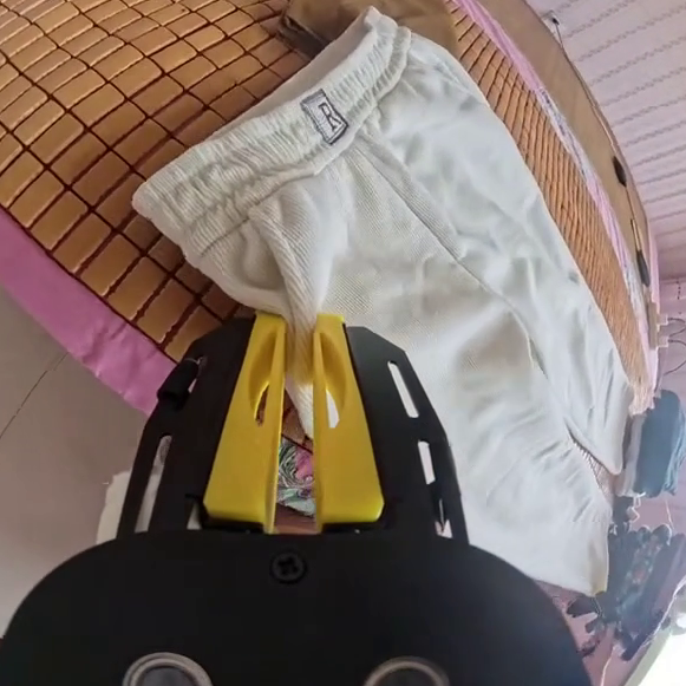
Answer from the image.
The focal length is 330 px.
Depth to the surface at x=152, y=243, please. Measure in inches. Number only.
7.5
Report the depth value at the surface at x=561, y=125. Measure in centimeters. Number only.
68.8
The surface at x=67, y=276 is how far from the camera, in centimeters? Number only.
16.2
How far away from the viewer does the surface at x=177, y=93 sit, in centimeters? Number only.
19.4
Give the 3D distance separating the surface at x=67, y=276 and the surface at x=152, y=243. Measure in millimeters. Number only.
62
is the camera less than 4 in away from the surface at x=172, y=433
yes
